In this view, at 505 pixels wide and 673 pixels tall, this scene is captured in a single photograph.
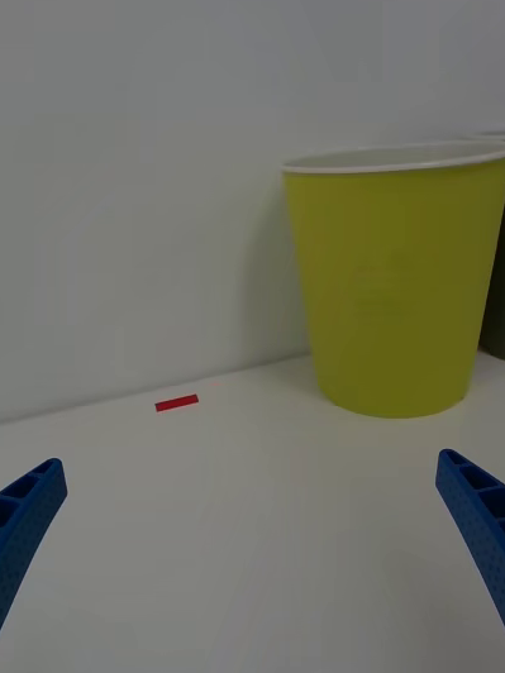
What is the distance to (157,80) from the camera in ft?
1.491

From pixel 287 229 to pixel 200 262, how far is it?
0.102m

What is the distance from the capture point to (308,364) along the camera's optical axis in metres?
0.584

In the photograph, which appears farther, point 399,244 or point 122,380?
point 122,380

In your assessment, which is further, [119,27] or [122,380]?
[122,380]

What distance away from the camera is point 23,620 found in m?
0.312

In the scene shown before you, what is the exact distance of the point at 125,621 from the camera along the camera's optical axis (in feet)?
0.994

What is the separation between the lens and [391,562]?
32.1 centimetres

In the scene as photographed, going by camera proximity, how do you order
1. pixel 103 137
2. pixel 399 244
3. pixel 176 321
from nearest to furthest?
pixel 399 244 < pixel 103 137 < pixel 176 321

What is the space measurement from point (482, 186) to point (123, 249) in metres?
0.331

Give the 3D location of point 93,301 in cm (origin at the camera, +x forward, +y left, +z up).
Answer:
(51.1, 16.4, 3.6)

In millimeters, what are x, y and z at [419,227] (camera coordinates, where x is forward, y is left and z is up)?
(375, -127, 83)

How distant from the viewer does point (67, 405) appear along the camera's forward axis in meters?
0.547

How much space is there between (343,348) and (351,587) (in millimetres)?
208

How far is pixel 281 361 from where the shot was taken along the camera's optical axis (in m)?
0.601

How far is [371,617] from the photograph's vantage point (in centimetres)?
28.6

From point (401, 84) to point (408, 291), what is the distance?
262 mm

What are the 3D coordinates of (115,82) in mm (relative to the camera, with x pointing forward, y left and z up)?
(445, 124, 230)

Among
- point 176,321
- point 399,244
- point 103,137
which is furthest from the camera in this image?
point 176,321

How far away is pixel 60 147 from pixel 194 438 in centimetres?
29.6

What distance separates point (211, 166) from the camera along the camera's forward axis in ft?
1.623

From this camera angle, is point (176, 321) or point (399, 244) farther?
point (176, 321)

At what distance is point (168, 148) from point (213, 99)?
6.4cm
